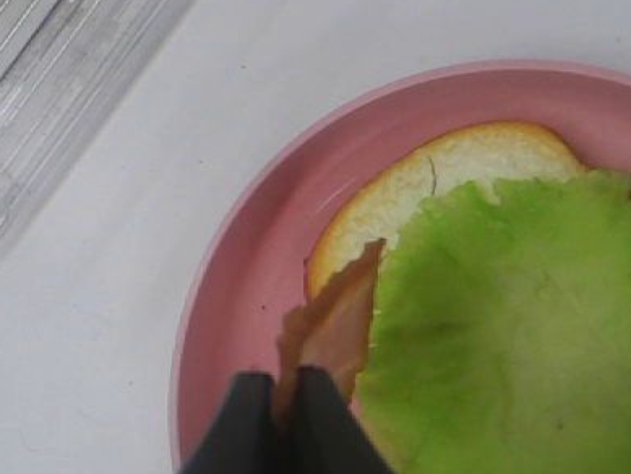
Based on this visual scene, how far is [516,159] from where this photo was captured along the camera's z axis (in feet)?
0.83

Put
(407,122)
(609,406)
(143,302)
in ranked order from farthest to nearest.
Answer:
(143,302) → (407,122) → (609,406)

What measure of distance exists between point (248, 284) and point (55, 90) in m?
0.11

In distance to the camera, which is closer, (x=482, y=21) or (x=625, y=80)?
(x=625, y=80)

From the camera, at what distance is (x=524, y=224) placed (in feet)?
0.81

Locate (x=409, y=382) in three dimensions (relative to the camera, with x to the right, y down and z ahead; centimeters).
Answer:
(2.8, 4.3, 24.4)

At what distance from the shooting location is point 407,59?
287 millimetres

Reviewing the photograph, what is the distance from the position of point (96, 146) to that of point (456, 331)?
5.99 inches

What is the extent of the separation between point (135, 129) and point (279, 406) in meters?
0.21

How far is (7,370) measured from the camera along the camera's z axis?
300 millimetres

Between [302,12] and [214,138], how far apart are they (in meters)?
0.06

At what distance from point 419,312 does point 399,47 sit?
99 millimetres

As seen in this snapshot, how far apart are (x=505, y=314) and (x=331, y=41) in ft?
0.39

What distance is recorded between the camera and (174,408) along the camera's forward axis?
0.25 m

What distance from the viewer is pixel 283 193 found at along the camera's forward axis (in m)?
0.27

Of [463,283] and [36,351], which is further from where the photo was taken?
[36,351]

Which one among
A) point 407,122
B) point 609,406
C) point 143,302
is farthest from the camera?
point 143,302

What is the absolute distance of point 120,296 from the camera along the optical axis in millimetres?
295

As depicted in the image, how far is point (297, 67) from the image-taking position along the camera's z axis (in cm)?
29.4

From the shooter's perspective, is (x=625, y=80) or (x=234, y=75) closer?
(x=625, y=80)

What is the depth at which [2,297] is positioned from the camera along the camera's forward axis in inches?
11.96

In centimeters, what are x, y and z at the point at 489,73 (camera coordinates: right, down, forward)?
(5.3, -5.0, 25.1)

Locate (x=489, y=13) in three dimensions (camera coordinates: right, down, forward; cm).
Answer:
(6.0, -7.8, 28.4)
